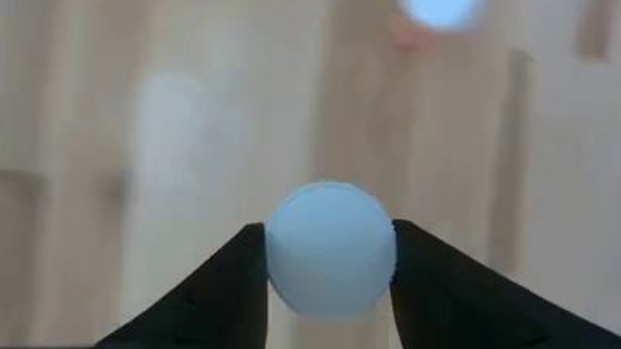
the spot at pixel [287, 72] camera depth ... 25.5 cm
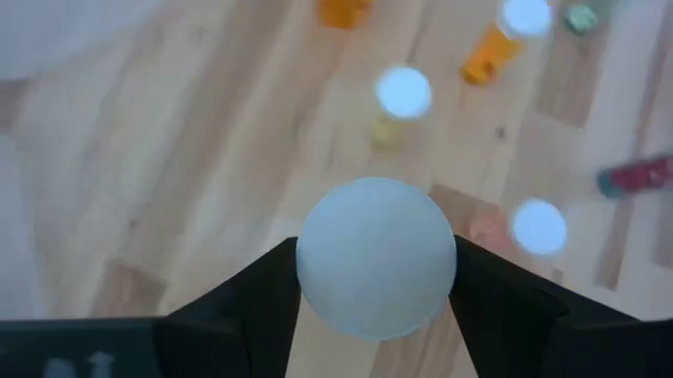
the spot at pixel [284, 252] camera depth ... 9.1 cm
